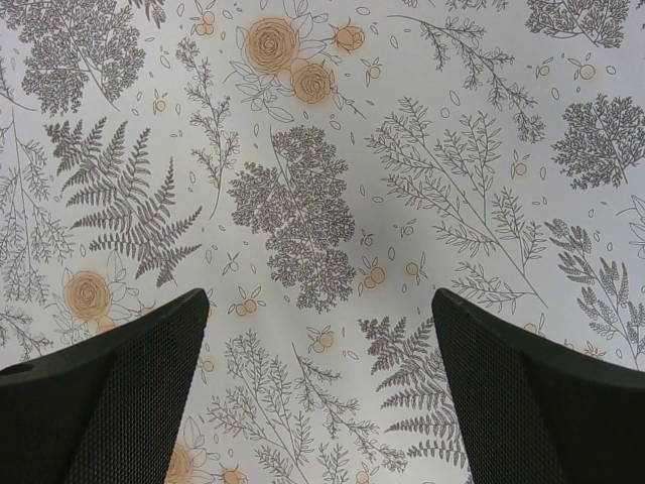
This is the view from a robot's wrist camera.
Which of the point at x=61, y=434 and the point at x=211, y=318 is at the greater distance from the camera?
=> point at x=211, y=318
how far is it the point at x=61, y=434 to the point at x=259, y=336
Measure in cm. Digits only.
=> 22.8
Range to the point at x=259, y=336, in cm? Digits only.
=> 29.3
